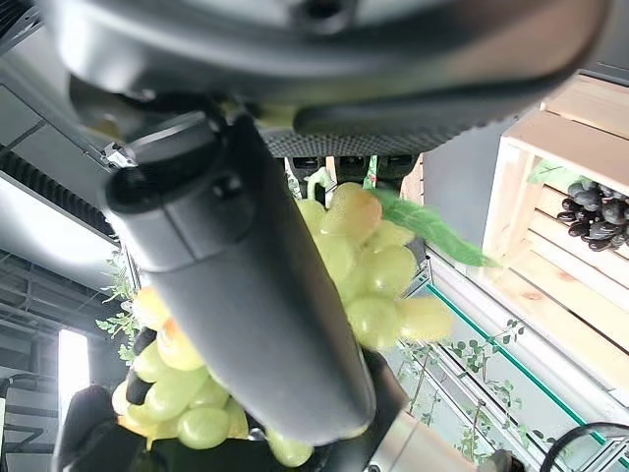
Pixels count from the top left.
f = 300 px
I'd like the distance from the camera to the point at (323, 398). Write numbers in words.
Seventy-four millimetres
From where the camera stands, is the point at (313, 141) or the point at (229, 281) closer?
The point at (229, 281)
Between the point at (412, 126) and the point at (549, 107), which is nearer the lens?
The point at (412, 126)
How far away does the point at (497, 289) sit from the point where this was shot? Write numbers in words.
Six hundred thirty-four millimetres
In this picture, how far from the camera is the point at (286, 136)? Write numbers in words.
Seventy-nine millimetres
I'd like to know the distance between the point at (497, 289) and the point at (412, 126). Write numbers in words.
Seven hundred millimetres
